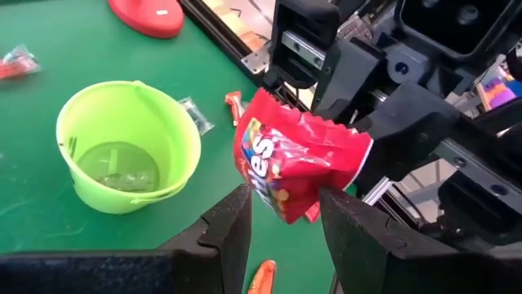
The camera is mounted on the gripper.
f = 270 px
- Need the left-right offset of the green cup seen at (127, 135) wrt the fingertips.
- 21.1 cm to the left
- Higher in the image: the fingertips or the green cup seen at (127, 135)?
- the green cup seen at (127, 135)
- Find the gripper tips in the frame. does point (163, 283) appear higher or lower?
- lower
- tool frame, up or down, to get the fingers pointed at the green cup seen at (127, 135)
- down
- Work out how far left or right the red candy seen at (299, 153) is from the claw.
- 0.5 cm to the right
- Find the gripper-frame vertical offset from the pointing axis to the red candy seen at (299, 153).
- 1.7 cm up
